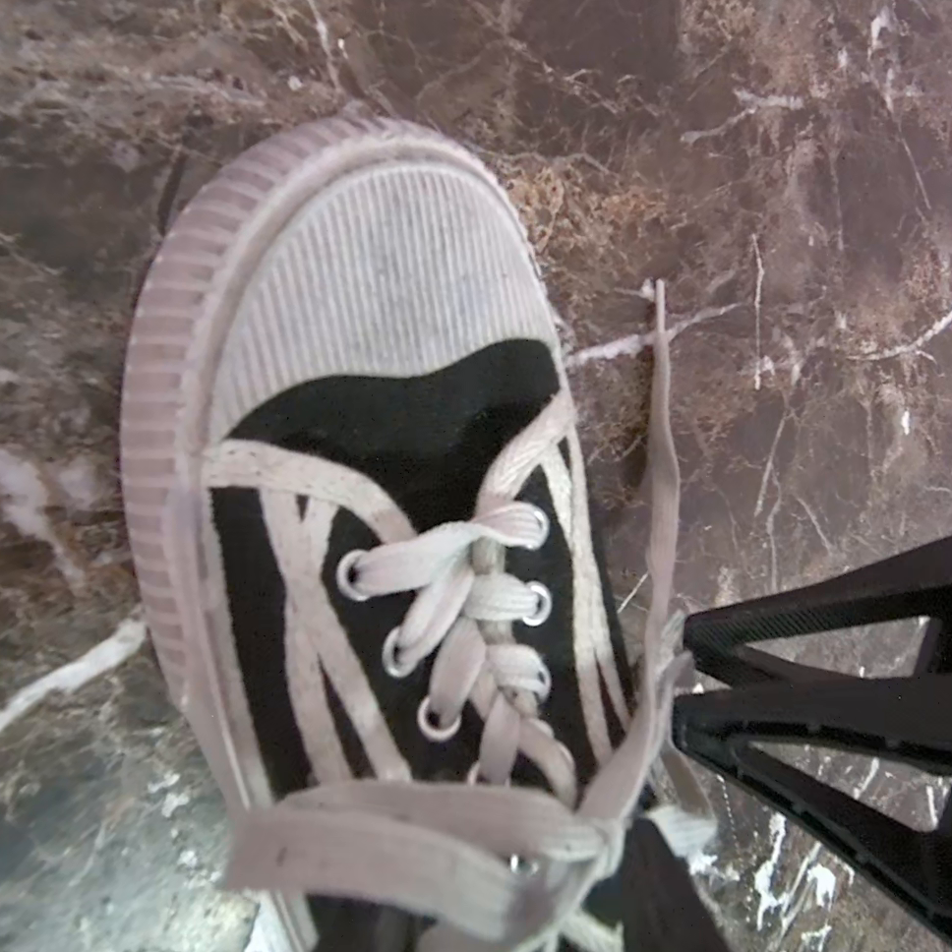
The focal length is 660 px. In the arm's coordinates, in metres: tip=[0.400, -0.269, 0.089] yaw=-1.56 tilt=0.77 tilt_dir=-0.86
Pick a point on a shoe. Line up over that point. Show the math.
Shoe: pixel (420, 711)
Spot straight below the gripper: (509, 861)
Error right in the picture ≈ 0.006 m (measured parallel to the ground, though from here the point appears left of the landing spot)
Error up in the picture ≈ 0.010 m
Picture right, in the arm's axes = (cos(yaw), sin(yaw)) = (cos(-1.56), sin(-1.56)) = (0.011, -1.000)
Picture up, in the arm's axes = (-sin(yaw), cos(yaw)) = (1.000, 0.011)
Move = error right × picture right + error up × picture up = 0.006 × (0.011, -1.000) + 0.010 × (1.000, 0.011) = (0.010, -0.006) m
New position = tip + move = (0.400, -0.269) + (0.010, -0.006) = (0.410, -0.275) m
Distance to move = √(0.010² + (-0.006)²) = 0.012 m
Already lined up (within 0.02 m)? 0.012 < 0.02, so yes
